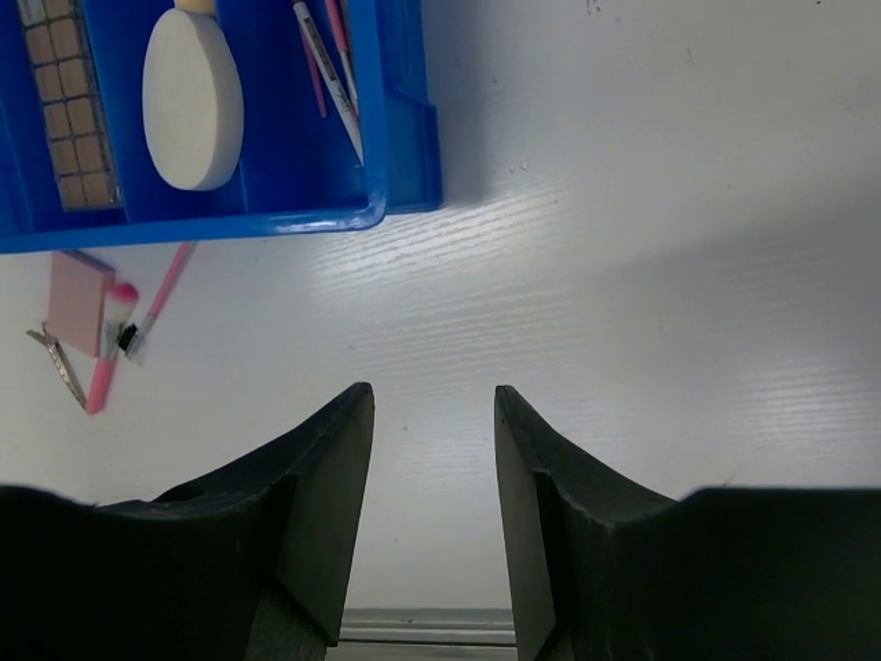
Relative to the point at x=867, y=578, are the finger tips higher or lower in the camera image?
higher
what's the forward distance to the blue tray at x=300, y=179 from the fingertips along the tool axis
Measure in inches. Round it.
7 in
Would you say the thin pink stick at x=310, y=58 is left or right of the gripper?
left
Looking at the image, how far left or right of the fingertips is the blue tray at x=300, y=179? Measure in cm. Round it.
left: 8 cm
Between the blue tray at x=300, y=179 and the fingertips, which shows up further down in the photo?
the fingertips
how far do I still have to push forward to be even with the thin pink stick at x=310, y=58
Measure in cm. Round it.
22 cm
